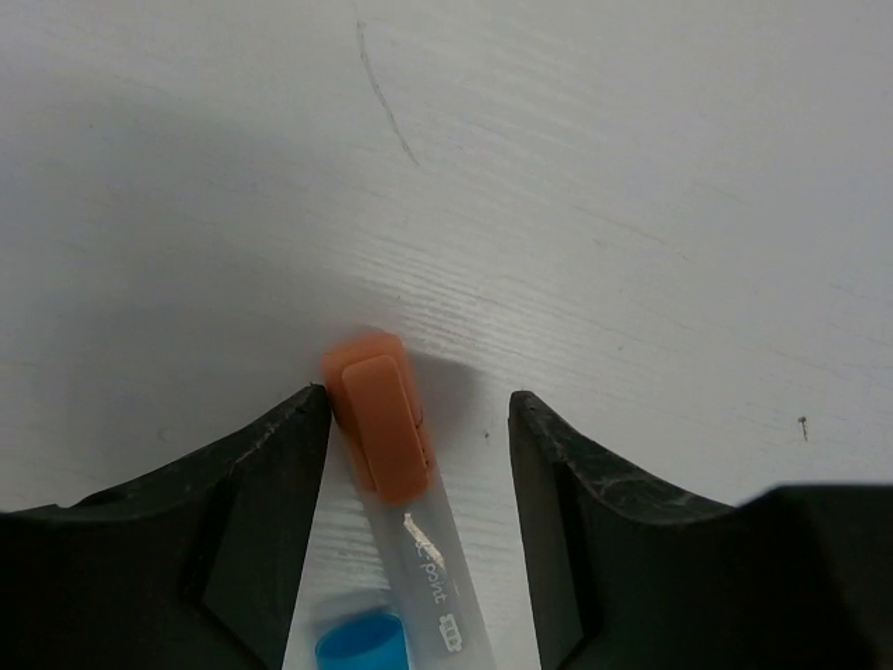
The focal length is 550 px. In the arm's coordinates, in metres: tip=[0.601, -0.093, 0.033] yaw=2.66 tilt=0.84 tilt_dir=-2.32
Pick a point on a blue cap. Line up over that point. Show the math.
Blue cap: pixel (359, 645)
Where the gripper would land: (416, 401)
Offset right in the picture ≈ -0.015 m
Offset up in the picture ≈ -0.072 m
Picture right, in the arm's axes = (cos(yaw), sin(yaw)) = (cos(2.66), sin(2.66)) = (-0.886, 0.463)
Picture up, in the arm's axes = (-sin(yaw), cos(yaw)) = (-0.463, -0.886)
Move = offset right * picture right + offset up * picture up = -0.015 * (-0.886, 0.463) + (-0.072) * (-0.463, -0.886) = (0.047, 0.057) m
Target = tip + move = (0.601, -0.093) + (0.047, 0.057) = (0.648, -0.036) m
Length of the move = sqrt(0.047^2 + 0.057^2) = 0.074 m
Already lined up (within 0.02 m)? 0.074 >= 0.02, so no
